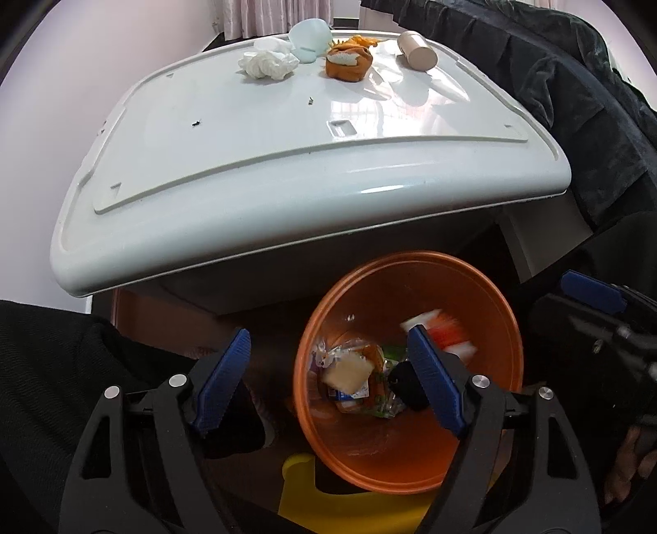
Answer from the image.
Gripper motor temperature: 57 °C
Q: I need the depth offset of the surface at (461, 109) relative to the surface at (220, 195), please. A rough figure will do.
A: Around 65 mm deeper.
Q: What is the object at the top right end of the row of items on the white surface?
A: It is a small brown cylinder that looks like a cardboard tube or paper cup.
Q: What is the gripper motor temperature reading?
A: 57 °C
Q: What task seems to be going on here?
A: Clearing trash into a bin
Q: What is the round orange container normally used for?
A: It is normally used for holding trash.
